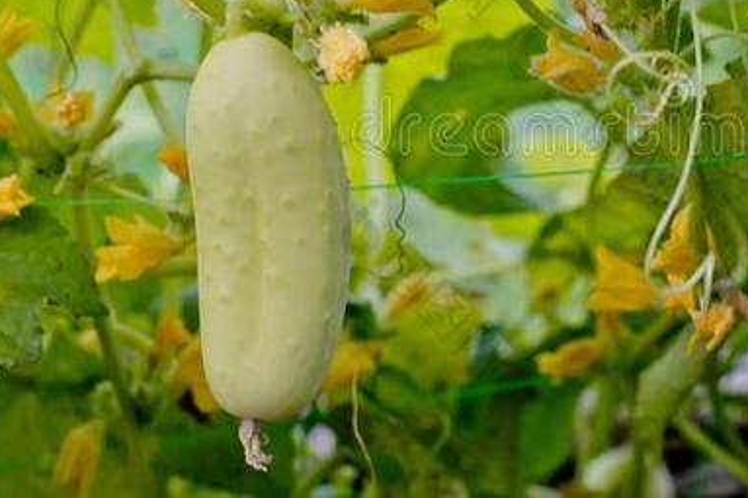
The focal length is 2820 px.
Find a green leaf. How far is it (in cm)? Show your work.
Pixel: (469, 124)
Opposite edges: (434, 200), (520, 30)
Size in the image = sqrt((520 - 434)^2 + (200 - 30)^2) = 191 px
True size ≈ 6.9 cm
Distance from the camera = focal length * true size / size in the image = 2820 * 6.9 / 191 = 101.9 cm
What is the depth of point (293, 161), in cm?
69.0
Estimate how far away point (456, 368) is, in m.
1.102
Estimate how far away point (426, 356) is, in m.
1.097
